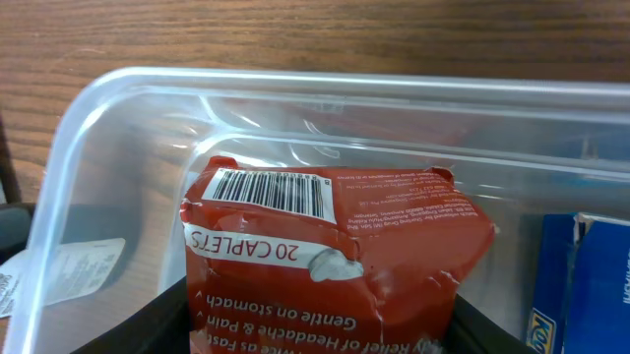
the crumpled red foil packet at x=335, y=257 camera range = 6.4 centimetres.
front-most of the blue carton at x=581, y=286, point x=35, y=113 = The blue carton at x=581, y=286.
the crumpled red foil packet at x=335, y=257 to the blue carton at x=581, y=286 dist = 8.1 centimetres.
point x=602, y=217 behind point x=422, y=249 (depth) = 2.7 centimetres.
